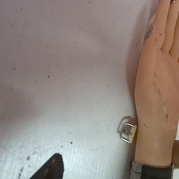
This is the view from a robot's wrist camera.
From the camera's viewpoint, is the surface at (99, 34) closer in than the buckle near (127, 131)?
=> yes
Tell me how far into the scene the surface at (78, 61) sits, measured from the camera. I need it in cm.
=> 14.0
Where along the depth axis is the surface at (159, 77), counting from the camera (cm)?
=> 16.1
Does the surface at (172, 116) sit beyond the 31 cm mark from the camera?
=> no
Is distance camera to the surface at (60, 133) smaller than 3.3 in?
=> no
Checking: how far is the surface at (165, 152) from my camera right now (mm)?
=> 167
